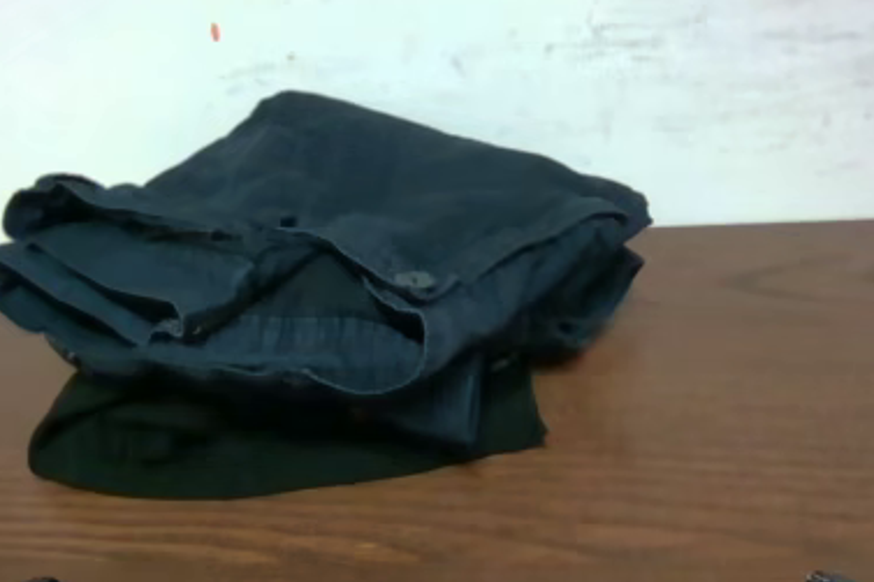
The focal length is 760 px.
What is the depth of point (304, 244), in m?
0.330
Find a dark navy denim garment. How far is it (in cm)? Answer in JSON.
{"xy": [365, 251], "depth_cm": 32.3}
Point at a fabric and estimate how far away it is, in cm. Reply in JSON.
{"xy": [142, 439], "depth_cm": 37.3}
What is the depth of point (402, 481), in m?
0.367
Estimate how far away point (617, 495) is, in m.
0.350
